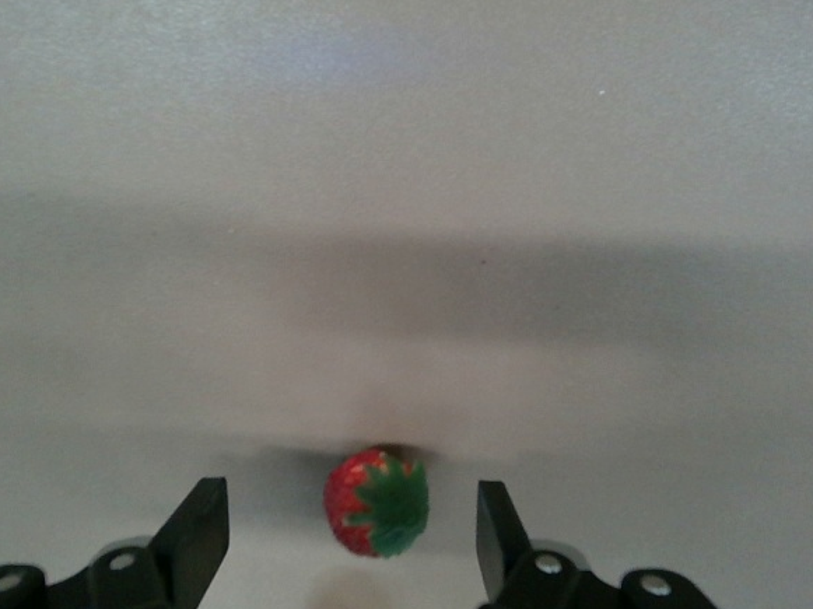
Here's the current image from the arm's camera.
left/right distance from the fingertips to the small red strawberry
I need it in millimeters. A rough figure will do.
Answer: 6 mm to the right
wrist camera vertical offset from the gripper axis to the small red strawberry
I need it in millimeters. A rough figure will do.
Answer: 4 mm up
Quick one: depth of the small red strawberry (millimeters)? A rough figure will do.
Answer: 159 mm
